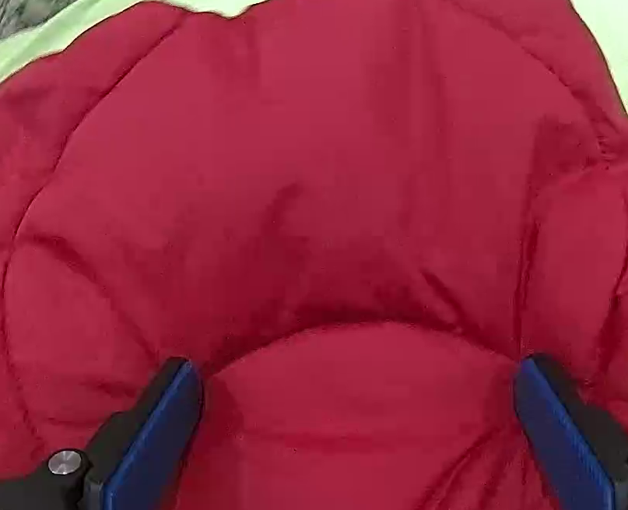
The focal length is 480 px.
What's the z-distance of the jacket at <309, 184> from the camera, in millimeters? 122 mm
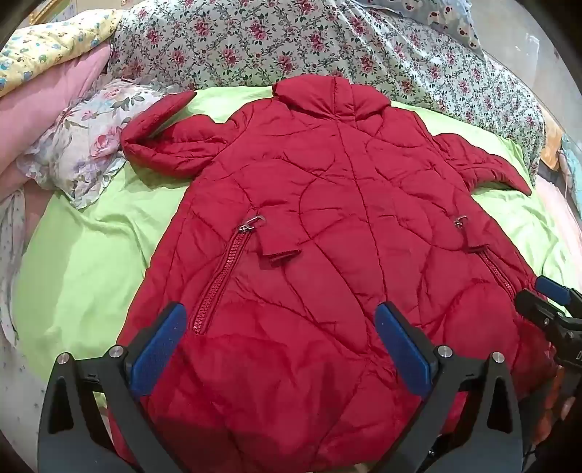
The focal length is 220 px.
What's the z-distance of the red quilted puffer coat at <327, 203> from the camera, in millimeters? 270 mm
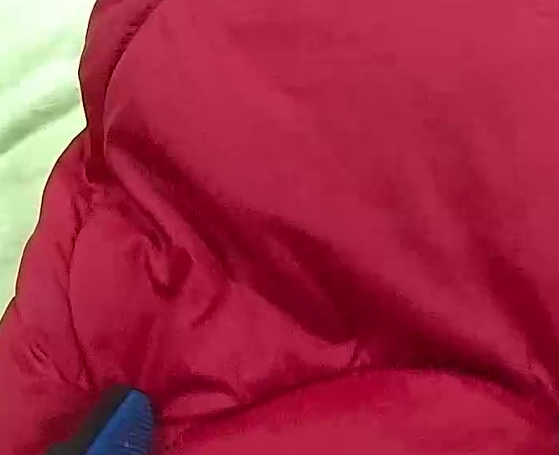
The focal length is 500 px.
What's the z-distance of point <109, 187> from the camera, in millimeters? 134 mm
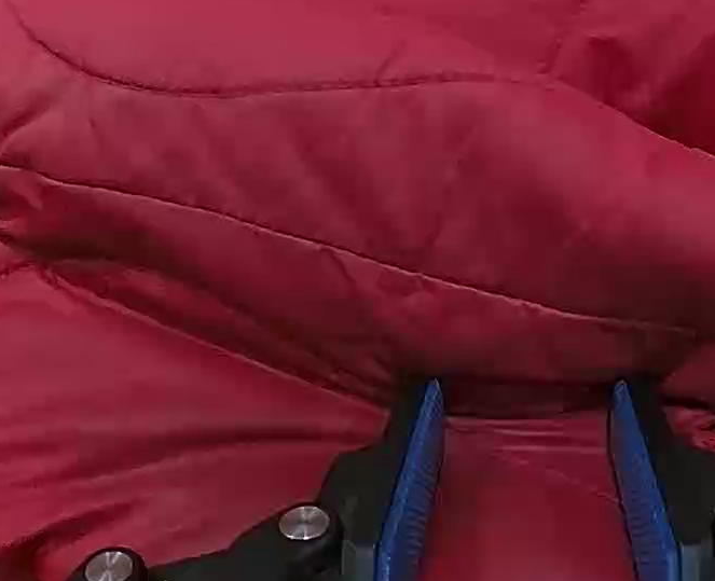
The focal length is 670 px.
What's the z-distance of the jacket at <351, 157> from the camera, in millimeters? 104 mm
